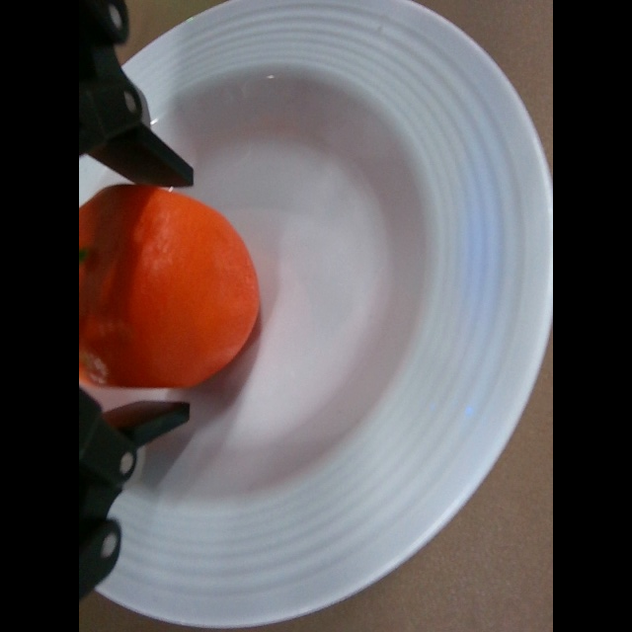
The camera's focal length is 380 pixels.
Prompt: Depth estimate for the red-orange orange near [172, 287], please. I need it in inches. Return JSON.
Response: {"value_in": 4.6}

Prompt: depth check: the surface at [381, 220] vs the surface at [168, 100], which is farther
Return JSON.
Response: {"value": "surface at [168, 100]"}

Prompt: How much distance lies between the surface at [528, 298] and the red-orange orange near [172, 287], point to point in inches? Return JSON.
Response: {"value_in": 3.9}

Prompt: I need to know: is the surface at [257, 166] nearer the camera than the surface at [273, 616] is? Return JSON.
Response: {"value": false}

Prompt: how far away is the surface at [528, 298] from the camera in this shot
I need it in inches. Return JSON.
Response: {"value_in": 3.7}

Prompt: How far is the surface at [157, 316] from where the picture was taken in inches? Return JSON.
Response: {"value_in": 4.5}

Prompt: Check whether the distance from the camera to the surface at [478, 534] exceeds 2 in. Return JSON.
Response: {"value": true}

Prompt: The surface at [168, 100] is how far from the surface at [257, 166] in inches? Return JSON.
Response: {"value_in": 2.0}

